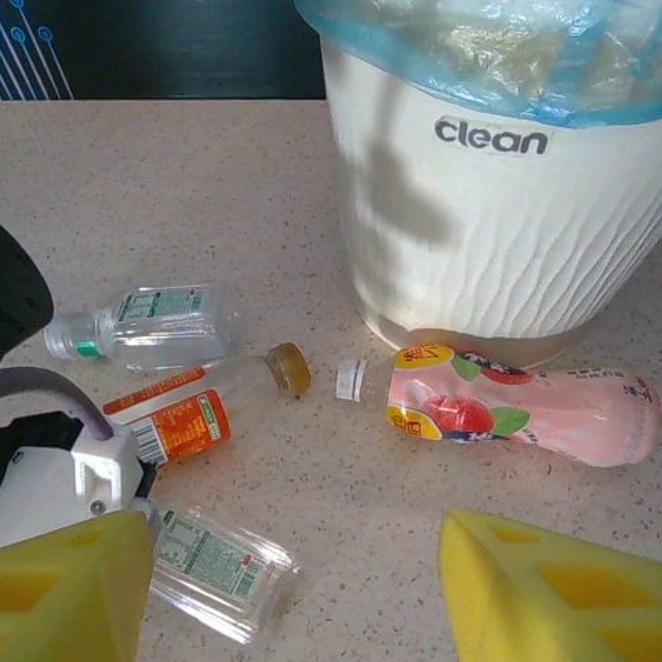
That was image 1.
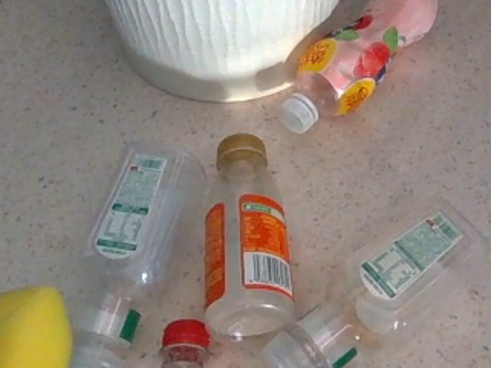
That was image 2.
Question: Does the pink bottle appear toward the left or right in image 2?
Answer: Right

